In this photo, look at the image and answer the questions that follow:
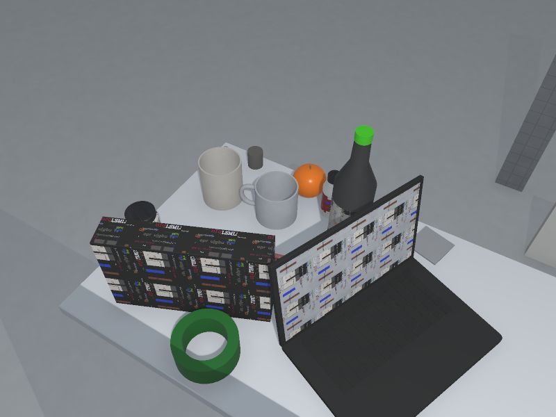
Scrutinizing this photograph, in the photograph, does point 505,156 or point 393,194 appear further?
point 505,156

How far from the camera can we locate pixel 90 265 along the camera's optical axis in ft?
6.402

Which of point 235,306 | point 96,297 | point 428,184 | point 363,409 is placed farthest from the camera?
point 428,184

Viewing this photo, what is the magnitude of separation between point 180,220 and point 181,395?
32.51 inches

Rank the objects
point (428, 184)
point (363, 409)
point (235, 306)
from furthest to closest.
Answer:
point (428, 184) → point (235, 306) → point (363, 409)

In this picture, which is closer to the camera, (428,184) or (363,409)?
(363,409)

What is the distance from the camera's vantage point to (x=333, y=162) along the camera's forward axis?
2.373 meters

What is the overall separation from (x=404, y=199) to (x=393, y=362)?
277 millimetres

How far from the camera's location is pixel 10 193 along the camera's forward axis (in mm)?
2214

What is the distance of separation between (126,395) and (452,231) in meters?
1.438

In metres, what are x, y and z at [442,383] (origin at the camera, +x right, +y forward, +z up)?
(0.269, 0.797, -0.287)

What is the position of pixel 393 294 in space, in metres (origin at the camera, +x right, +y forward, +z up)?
(0.216, 0.909, -0.160)

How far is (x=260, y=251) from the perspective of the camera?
0.762 meters

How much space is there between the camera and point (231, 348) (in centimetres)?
79.6

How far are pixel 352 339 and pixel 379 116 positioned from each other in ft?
6.445

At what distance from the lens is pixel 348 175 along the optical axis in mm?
826

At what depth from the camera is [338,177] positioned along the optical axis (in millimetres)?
848

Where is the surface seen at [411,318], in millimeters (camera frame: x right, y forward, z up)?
(241, 876, -198)

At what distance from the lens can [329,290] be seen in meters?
0.838

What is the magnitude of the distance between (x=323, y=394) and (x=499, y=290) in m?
0.406

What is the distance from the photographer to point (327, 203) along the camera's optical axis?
3.341 feet

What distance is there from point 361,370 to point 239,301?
0.772 feet
